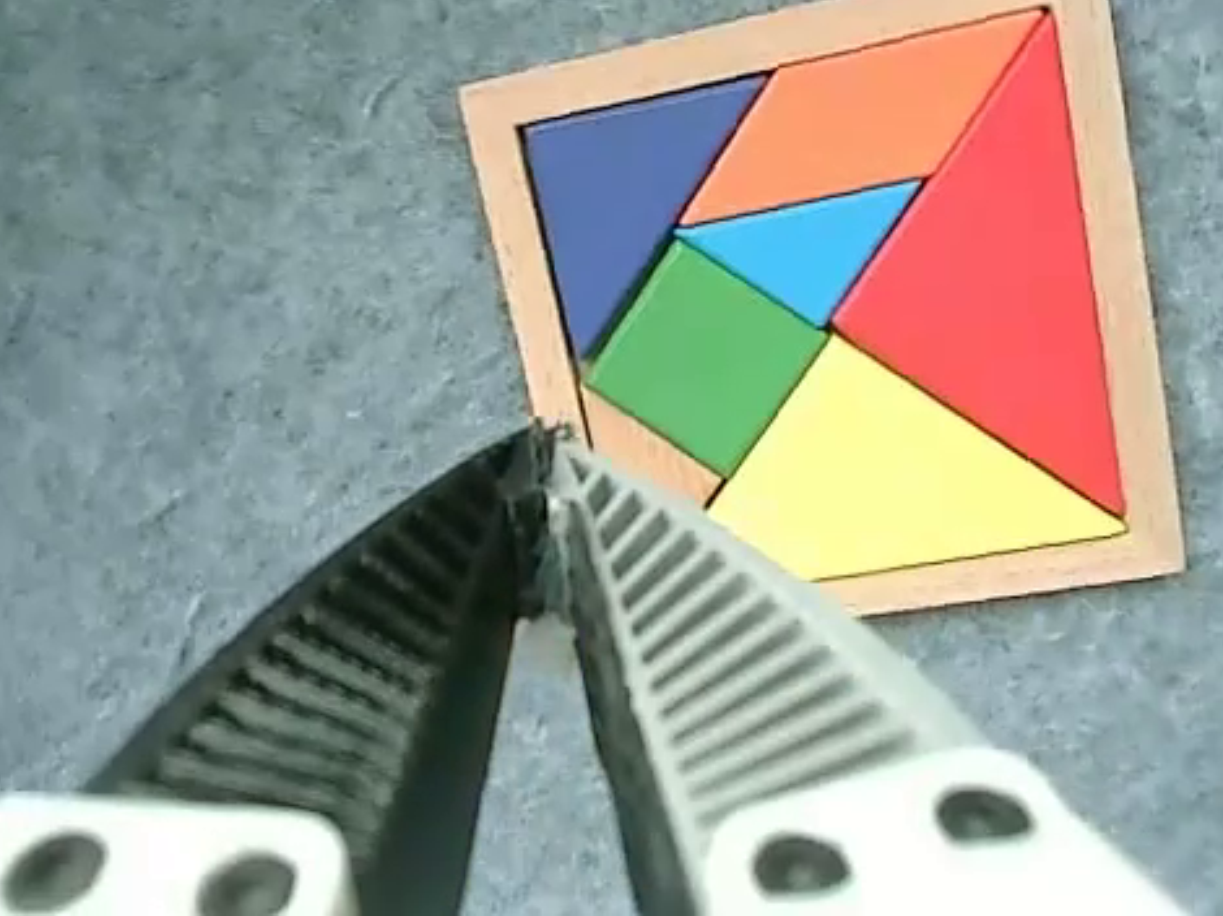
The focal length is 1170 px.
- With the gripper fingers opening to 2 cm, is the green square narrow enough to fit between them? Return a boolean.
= false
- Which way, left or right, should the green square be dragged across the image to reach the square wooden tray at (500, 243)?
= left
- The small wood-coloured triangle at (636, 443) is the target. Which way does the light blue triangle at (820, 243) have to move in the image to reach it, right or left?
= left
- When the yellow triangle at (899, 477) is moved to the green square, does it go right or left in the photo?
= left
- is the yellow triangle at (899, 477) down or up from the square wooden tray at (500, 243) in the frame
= down
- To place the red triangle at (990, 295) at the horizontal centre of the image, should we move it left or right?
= left
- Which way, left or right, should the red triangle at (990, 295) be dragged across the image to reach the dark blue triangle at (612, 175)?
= left
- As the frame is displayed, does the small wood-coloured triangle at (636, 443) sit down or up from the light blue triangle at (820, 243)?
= down
